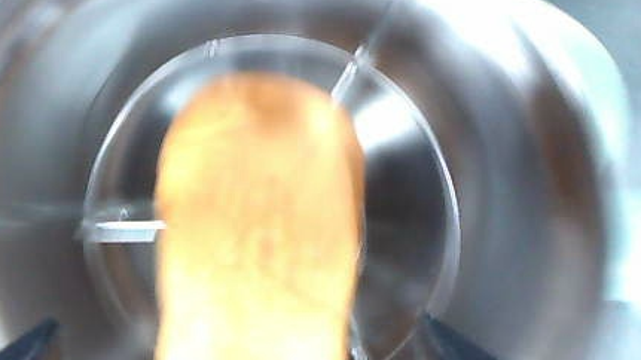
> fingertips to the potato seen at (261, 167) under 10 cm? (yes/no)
yes
